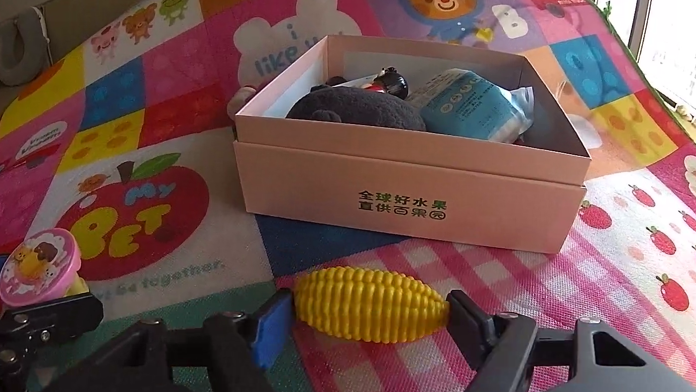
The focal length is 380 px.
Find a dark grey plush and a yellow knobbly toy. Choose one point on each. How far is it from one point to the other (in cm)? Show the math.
Dark grey plush: at (356, 105), depth ≈ 20.6 cm
Yellow knobbly toy: at (345, 303), depth ≈ 12.6 cm
Difference in the image plane ≈ 9.0 cm
Depth difference = 20.6 − 12.6 = 8.0 cm
Distance = √(difference in the image plane² + depth difference²) = √(9.0² + 8.0²) = 12.0 cm
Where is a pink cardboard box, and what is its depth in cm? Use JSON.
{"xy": [429, 185], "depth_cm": 19.7}
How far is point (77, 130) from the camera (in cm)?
34.9
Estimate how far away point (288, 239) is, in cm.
22.0
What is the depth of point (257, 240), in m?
0.219
